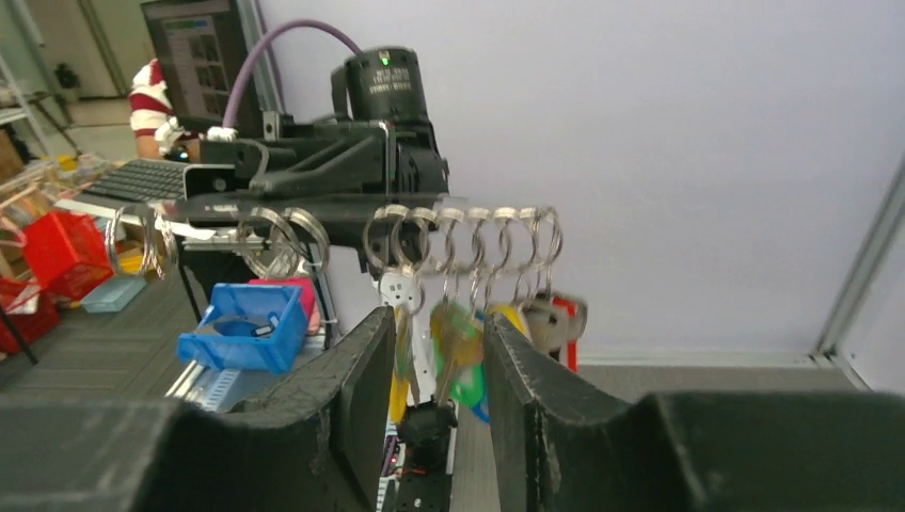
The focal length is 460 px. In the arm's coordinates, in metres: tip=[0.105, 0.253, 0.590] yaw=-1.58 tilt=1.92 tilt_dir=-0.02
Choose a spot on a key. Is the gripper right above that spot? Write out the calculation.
Key: at (457, 331)
Where the gripper would land: (438, 330)
Error right in the picture ~ 0.006 m
Error up in the picture ~ 0.001 m
Picture right, in the arm's axes = (cos(yaw), sin(yaw)) = (cos(-1.58), sin(-1.58)) = (-0.009, -1.000)
Picture up, in the arm's axes = (-sin(yaw), cos(yaw)) = (1.000, -0.009)
Move = error right * picture right + error up * picture up = 0.006 * (-0.009, -1.000) + 0.001 * (1.000, -0.009) = (0.001, -0.006) m
Target = tip + move = (0.105, 0.253) + (0.001, -0.006) = (0.106, 0.247) m
Length of the move = sqrt(0.001**2 + (-0.006)**2) = 0.006 m
Lined up (within 0.02 m)? 0.006 < 0.02, so yes
